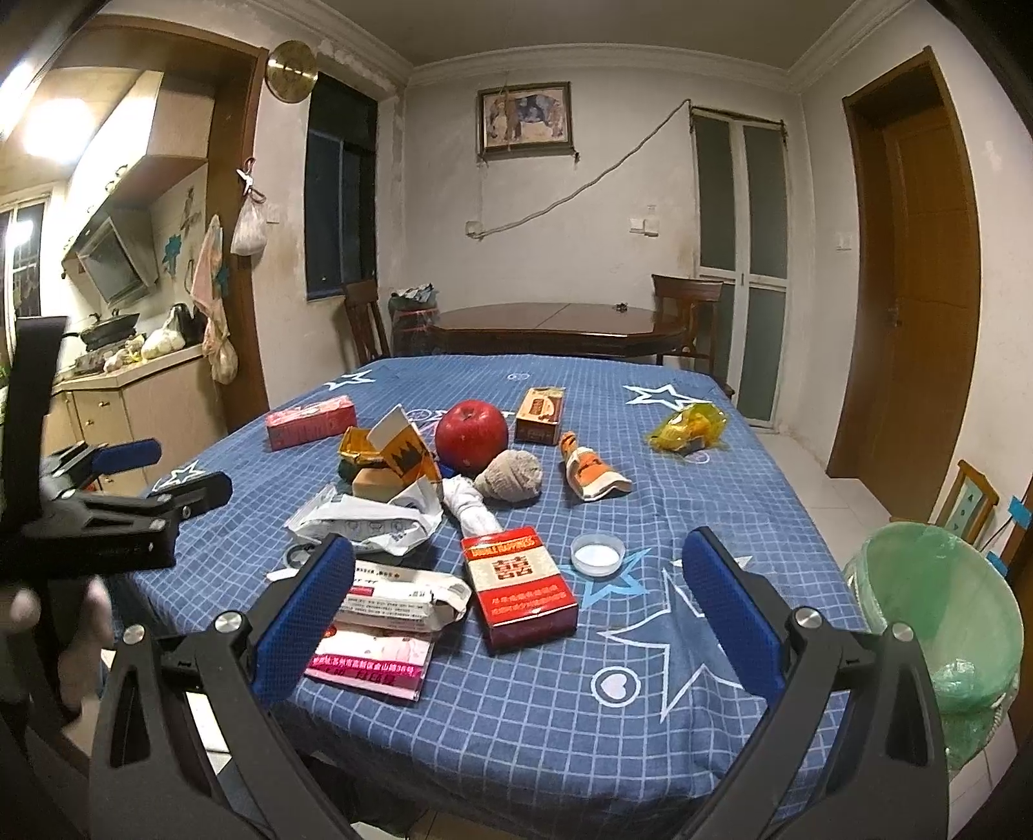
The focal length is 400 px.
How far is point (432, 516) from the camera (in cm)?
30.1
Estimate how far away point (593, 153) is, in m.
1.969
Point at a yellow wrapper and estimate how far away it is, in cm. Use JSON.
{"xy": [691, 427], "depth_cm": 44.9}
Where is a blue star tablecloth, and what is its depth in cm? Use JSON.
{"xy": [646, 647], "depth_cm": 21.0}
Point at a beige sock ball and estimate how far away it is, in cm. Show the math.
Location: (511, 475)
Edges: (492, 459), (532, 499)
Apparent span = sqrt((532 - 492)**2 + (499 - 459)**2) = 57 px
Real span ~ 5.3 cm
Distance = focal length * real span / apparent span = 400 * 5.3 / 57 = 37.2 cm
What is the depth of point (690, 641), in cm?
20.9
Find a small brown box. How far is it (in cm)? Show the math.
Location: (541, 414)
Edges: (517, 412), (560, 417)
Apparent span = sqrt((560 - 517)**2 + (417 - 412)**2) = 43 px
Real span ~ 5.6 cm
Distance = focal length * real span / apparent span = 400 * 5.6 / 43 = 52.1 cm
